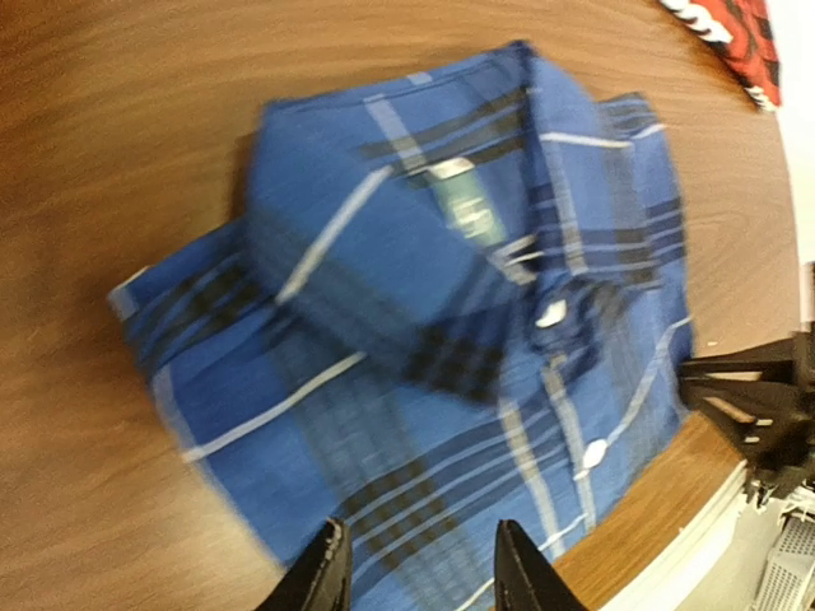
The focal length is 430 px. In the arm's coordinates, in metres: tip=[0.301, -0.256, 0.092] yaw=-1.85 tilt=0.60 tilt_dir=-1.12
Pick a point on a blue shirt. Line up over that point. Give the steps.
Blue shirt: pixel (433, 318)
Going straight down, the gripper lands at: (352, 465)
Gap right in the image ≈ 0.026 m
Gap up in the image ≈ 0.051 m
Image right, in the arm's axes = (cos(yaw), sin(yaw)) = (cos(-1.85), sin(-1.85)) = (-0.276, -0.961)
Image up, in the arm's axes = (-sin(yaw), cos(yaw)) = (0.961, -0.276)
Move = gap right × image right + gap up × image up = 0.026 × (-0.276, -0.961) + 0.051 × (0.961, -0.276) = (0.042, -0.039) m
Target = tip + move = (0.301, -0.256) + (0.042, -0.039) = (0.343, -0.295) m
Distance to move = √(0.042² + (-0.039)²) = 0.057 m
Lined up before moving (within 0.02 m)? 0.057 ≥ 0.02, so no
